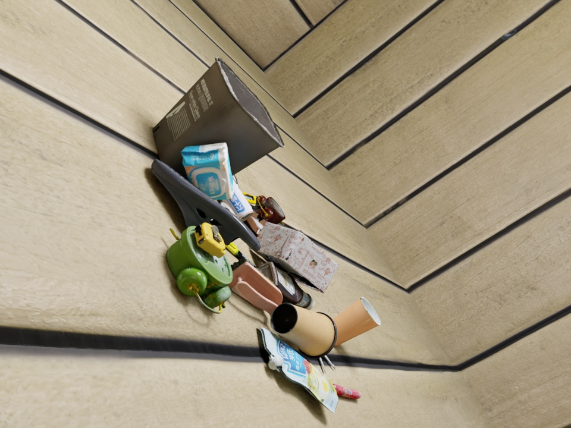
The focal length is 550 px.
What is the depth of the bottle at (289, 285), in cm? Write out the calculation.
Edge pixels: (265, 262), (310, 308)
Real size parallel to the image plane ≈ 14.6 cm
Apparent size = √((310 − 265)² + (308 − 262)²) = 64 px
Distance from the camera = focal length × real size ÷ apparent size = 550 × 14.6 ÷ 64 = 125.5 cm
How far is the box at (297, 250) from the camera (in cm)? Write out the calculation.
Edge pixels: (246, 221), (333, 277)
Real size parallel to the image plane ≈ 24.9 cm
Apparent size = √((333 − 246)² + (277 − 221)²) = 103 px
Distance from the camera = focal length × real size ÷ apparent size = 550 × 24.9 ÷ 103 = 133.0 cm
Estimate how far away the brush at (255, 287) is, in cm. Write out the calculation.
Edge pixels: (234, 264), (280, 304)
Real size parallel to the image plane ≈ 11.7 cm
Apparent size = √((280 − 234)² + (304 − 264)²) = 61 px
Distance from the camera = focal length × real size ÷ apparent size = 550 × 11.7 ÷ 61 = 105.5 cm
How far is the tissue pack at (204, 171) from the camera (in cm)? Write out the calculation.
Edge pixels: (216, 143), (216, 200)
Real size parallel to the image plane ≈ 11.7 cm
Apparent size = 200 − 143 = 57 px
Distance from the camera = focal length × real size ÷ apparent size = 550 × 11.7 ÷ 57 = 112.9 cm
